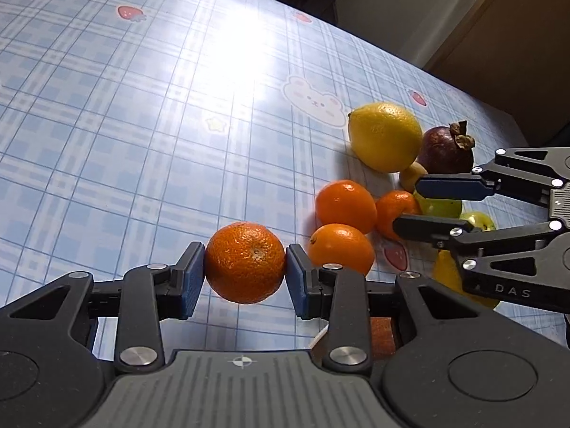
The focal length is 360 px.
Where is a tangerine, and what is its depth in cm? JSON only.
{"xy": [244, 264], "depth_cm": 13.4}
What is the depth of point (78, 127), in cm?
20.7
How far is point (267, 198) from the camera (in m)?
0.230
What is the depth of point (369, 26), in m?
1.224
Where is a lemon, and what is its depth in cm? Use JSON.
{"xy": [384, 133], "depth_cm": 25.4}
